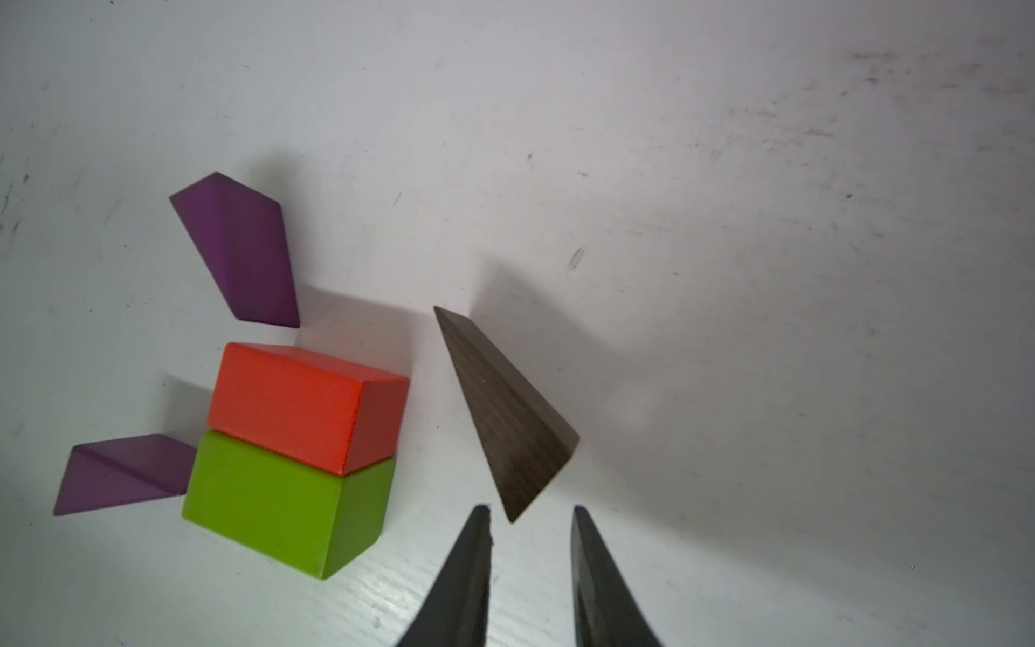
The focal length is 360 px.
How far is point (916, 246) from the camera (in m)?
0.11
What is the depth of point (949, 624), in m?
0.10
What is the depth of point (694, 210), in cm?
12.7
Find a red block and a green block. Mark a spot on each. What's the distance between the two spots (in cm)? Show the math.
Red block: at (318, 407), depth ≈ 11.8 cm
Green block: at (307, 515), depth ≈ 11.5 cm
Gap in the image plane ≈ 3.1 cm
Depth gap = 11.8 − 11.5 = 0.3 cm
Total distance = √(gap in the image plane² + depth gap²) = √(3.1² + 0.3²) = 3.1 cm
